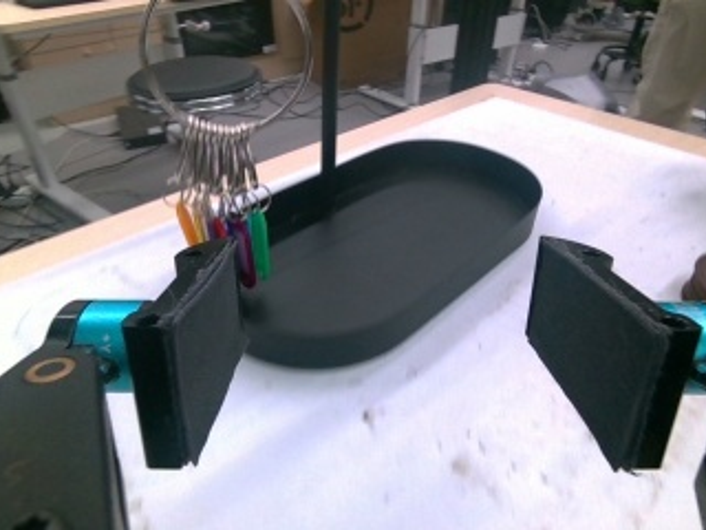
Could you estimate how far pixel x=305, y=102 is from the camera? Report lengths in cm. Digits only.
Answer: 244.6
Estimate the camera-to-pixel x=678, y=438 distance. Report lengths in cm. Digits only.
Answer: 24.3
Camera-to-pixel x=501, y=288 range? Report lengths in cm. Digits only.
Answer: 33.5
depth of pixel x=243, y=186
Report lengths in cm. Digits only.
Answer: 28.8
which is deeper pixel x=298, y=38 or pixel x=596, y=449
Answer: pixel x=298, y=38
